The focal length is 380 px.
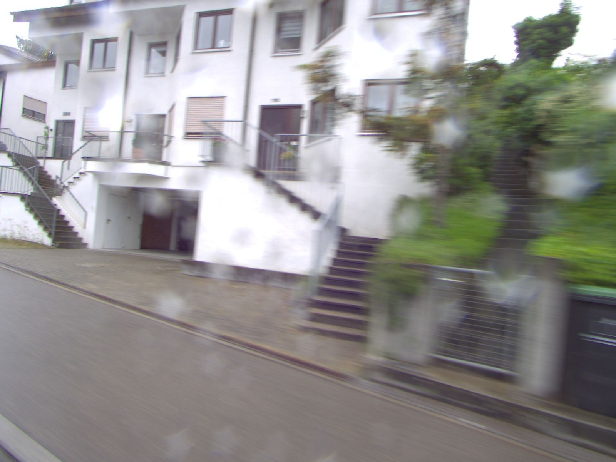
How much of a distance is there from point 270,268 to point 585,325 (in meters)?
6.34

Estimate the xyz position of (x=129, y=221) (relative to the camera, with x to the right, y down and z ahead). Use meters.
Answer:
(-7.20, -0.36, 14.99)

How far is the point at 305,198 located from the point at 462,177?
375 centimetres

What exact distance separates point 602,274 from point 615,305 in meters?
0.84

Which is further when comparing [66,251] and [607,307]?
[66,251]

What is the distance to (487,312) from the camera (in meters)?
4.71

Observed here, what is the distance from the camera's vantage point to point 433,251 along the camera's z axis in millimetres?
4648

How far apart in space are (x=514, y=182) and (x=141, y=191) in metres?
13.4

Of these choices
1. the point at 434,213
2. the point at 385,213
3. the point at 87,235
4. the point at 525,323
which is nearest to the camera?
the point at 525,323

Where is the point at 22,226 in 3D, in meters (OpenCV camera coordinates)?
(-9.92, -0.13, 12.73)

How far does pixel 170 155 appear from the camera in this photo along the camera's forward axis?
13.1 meters

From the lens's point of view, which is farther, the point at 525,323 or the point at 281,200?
the point at 281,200

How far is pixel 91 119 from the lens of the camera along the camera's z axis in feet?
51.0

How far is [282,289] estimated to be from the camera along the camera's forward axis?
8.12 m

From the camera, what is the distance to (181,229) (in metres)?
19.0

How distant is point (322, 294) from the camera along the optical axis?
255 inches

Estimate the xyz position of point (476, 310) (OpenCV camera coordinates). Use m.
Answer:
(2.07, 0.94, 4.77)

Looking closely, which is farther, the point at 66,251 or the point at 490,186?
the point at 66,251

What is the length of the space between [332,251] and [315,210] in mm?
959

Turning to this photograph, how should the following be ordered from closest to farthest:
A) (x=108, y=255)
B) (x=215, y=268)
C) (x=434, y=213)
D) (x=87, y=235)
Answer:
(x=434, y=213) → (x=215, y=268) → (x=108, y=255) → (x=87, y=235)

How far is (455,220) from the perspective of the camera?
6.46 m

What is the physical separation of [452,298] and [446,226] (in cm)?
205

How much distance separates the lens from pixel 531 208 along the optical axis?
693cm
